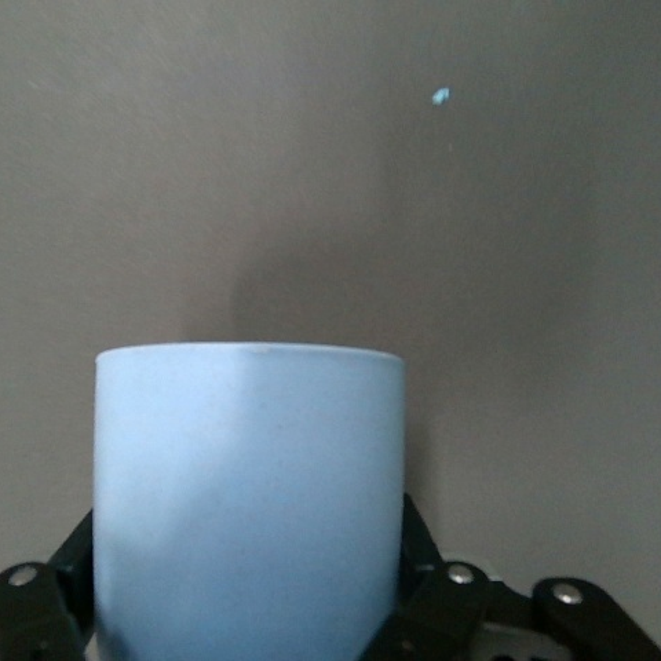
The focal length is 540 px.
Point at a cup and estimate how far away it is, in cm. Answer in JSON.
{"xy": [248, 457], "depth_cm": 9.5}
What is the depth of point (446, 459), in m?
0.216
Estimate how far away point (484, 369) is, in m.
0.217
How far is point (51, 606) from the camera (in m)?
0.097
